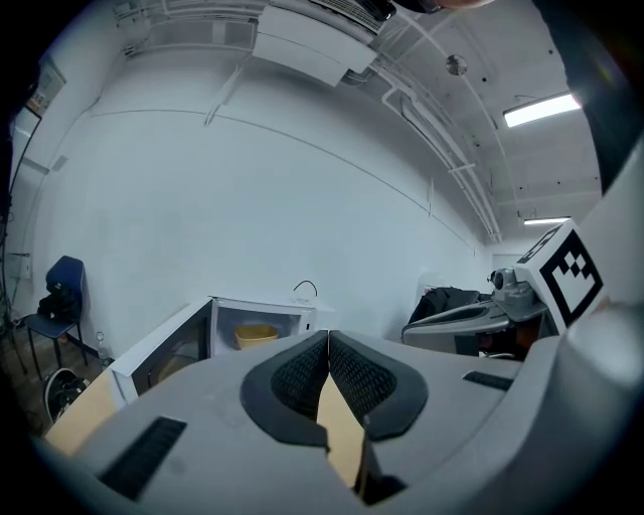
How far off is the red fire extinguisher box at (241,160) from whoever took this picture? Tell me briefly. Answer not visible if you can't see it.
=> not visible
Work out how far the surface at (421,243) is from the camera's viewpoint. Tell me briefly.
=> The surface at (421,243) sits about 1.66 metres away.
